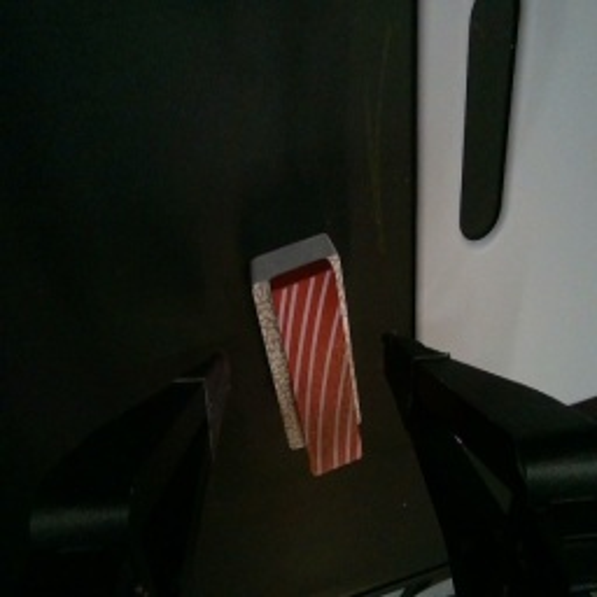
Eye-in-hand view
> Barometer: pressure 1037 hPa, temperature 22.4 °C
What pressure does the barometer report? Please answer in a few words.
1037 hPa
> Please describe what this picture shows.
A small reddish block with pale curved stripes, bordered by speckled edges and a grey end, lies on a dark surface between black gripper fingers, beside a pale surface with a dark slot.
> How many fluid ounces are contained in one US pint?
One US pint contains 16 US fluid ounces.
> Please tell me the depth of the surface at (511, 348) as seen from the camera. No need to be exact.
20 centimeters
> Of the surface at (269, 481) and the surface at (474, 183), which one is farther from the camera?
The surface at (269, 481)
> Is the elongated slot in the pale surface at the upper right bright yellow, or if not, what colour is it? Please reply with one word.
Black
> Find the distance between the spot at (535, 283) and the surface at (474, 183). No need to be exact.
6 centimeters
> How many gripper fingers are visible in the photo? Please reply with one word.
Two
